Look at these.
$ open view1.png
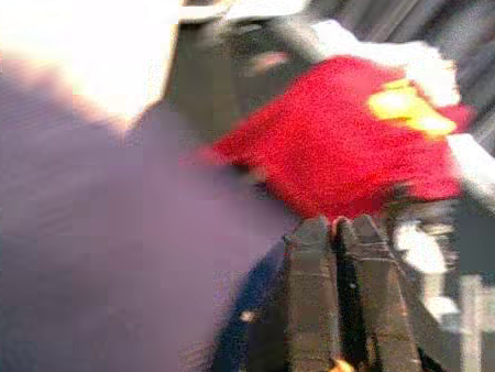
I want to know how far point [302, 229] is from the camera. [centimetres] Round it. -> 8 cm.
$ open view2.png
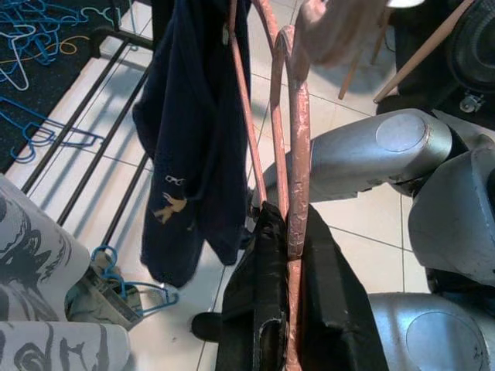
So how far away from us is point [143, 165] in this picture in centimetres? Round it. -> 94 cm.
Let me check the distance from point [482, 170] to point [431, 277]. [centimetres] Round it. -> 11 cm.
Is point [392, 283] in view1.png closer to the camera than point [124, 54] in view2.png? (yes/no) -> Yes.
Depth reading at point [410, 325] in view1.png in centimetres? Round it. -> 7 cm.
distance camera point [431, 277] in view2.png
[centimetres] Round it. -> 27 cm.
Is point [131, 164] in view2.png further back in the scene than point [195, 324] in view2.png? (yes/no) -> Yes.
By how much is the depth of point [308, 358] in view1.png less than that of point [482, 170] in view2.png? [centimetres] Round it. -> 16 cm.
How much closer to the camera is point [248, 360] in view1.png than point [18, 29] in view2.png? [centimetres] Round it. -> 93 cm.
